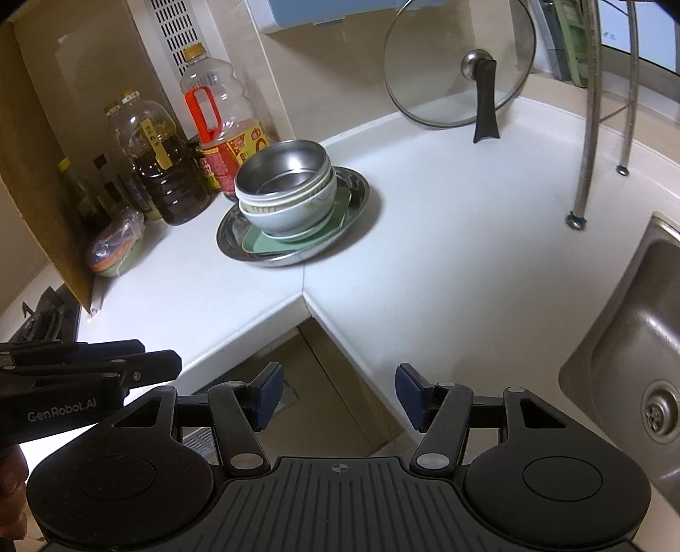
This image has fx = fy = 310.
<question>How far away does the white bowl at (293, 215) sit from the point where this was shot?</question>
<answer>around 34.4 cm</answer>
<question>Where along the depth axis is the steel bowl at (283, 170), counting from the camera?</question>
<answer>around 39.2 cm</answer>
